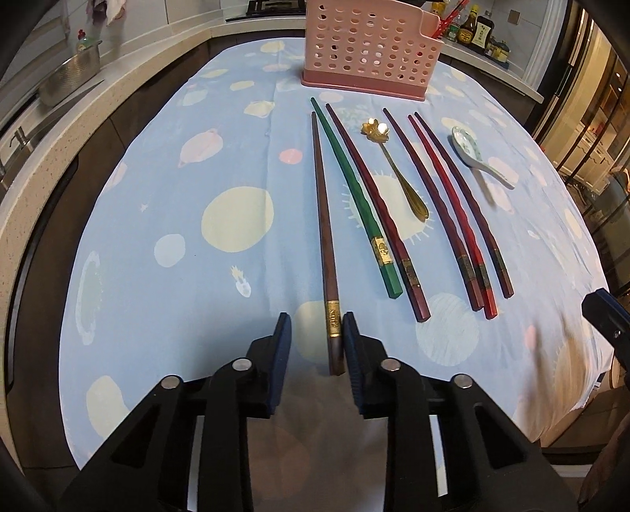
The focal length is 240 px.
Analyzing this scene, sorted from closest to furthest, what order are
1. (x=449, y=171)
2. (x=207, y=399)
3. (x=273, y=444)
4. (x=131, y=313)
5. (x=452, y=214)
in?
(x=207, y=399), (x=273, y=444), (x=131, y=313), (x=452, y=214), (x=449, y=171)

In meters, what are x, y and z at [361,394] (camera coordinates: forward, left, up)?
(0.069, -0.015, -0.046)

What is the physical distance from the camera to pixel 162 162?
18.2cm

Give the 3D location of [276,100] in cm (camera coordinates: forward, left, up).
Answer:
(23.6, 4.6, 17.9)

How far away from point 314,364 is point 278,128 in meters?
0.203

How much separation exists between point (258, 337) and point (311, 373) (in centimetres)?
3.4

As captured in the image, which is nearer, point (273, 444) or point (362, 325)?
point (273, 444)

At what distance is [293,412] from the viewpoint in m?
0.103

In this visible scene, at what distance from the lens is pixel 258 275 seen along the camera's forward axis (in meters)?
0.138

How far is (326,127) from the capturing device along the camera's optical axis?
0.692 ft

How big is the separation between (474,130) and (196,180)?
35.3 centimetres

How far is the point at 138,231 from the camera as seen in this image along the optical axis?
146mm

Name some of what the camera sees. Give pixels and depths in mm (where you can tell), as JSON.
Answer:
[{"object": "green chopstick", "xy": [354, 197], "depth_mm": 169}, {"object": "brown chopstick", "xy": [323, 221], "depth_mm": 159}, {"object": "red chopstick", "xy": [463, 220], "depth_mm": 167}, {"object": "gold spoon", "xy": [398, 169], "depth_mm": 191}, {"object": "white ceramic spoon", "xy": [478, 158]}, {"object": "steel bowl", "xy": [69, 79]}]

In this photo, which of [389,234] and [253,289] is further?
[389,234]

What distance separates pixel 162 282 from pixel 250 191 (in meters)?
0.088

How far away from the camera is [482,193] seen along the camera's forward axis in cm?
19.0

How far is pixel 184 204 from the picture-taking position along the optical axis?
6.28 inches

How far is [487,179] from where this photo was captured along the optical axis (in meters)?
0.203
